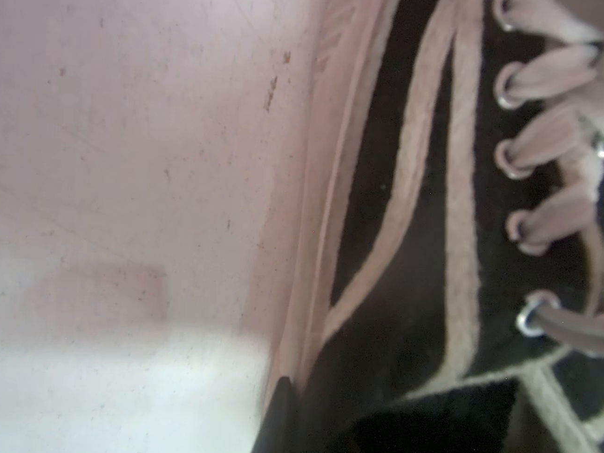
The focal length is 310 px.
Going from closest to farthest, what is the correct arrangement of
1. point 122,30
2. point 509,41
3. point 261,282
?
point 509,41, point 122,30, point 261,282

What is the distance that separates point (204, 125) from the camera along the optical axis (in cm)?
9.6

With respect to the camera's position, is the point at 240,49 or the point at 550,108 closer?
the point at 550,108

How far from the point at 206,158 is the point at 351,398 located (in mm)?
77

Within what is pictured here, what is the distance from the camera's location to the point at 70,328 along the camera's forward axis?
0.342 feet

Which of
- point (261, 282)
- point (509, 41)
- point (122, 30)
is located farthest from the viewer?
point (261, 282)

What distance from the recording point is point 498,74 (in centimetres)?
6.4

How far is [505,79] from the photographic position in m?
0.06

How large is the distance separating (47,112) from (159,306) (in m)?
0.06

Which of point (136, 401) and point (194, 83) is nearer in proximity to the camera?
point (194, 83)

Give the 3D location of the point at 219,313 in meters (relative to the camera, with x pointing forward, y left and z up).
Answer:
(0.115, 0.031, -0.030)

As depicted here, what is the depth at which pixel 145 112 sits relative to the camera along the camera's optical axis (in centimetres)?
9.2

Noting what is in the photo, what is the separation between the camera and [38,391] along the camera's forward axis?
0.11 meters

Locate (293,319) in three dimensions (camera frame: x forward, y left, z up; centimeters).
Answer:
(11.8, 0.3, -3.2)

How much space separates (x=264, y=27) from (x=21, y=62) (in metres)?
0.07

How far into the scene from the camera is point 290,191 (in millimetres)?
108

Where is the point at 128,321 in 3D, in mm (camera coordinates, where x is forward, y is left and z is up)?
(108, 60, -31)

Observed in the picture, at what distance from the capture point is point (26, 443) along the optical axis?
0.11m

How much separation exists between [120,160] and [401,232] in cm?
8.3

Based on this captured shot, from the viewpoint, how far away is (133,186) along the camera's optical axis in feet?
0.32

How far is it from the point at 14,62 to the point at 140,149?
1.40 inches

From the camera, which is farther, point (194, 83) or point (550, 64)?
point (194, 83)

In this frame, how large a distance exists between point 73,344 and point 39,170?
2.17 inches
